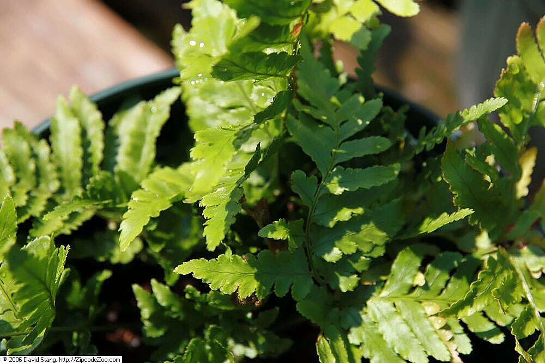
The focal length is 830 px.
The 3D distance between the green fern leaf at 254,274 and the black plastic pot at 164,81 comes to 4.3 in.
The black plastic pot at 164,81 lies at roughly 14.1 in from the camera.
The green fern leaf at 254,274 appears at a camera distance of 11.5 in.
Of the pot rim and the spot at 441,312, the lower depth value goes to the spot at 441,312.
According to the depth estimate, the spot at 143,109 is 13.6 in from the camera.
